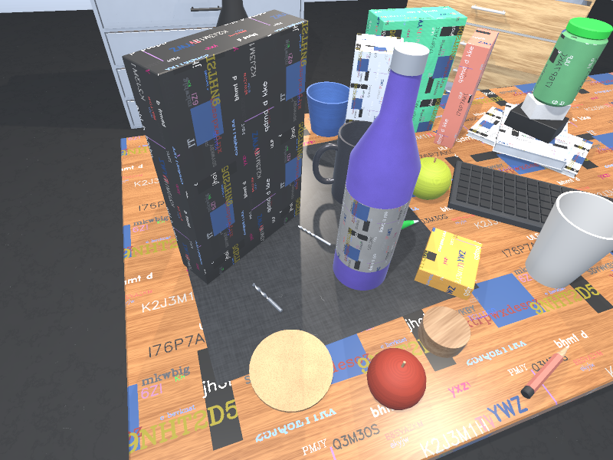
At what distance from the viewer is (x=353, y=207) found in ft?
1.384

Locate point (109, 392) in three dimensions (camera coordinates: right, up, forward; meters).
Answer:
(-0.528, -0.435, 1.018)

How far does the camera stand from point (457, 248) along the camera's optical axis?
0.539 m

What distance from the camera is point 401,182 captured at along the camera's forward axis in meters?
0.381

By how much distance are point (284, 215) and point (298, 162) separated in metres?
0.089

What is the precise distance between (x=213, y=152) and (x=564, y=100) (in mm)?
662

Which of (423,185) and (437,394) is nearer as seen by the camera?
(437,394)

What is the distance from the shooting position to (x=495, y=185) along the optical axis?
660 mm

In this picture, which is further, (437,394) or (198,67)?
(437,394)

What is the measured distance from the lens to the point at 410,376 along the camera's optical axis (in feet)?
1.236

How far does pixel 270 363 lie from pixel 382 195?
0.744ft

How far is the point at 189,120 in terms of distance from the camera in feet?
1.147

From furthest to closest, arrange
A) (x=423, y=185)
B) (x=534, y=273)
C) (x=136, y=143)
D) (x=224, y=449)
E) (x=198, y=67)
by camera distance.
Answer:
(x=136, y=143) > (x=423, y=185) > (x=534, y=273) > (x=224, y=449) > (x=198, y=67)

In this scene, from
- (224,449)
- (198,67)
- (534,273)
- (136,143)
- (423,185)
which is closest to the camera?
(198,67)

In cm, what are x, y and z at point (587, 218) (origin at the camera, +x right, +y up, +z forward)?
(38.0, 1.5, 51.3)

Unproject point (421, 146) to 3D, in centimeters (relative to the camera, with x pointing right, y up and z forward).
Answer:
(23.1, 16.9, 76.5)

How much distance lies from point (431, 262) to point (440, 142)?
34.7 cm

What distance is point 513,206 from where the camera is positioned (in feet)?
2.042

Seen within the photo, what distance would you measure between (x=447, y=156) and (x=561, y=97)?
0.710 feet

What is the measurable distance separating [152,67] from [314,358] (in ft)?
1.109

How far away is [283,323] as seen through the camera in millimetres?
472

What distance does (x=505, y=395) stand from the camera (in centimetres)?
42.4

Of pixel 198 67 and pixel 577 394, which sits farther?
pixel 577 394
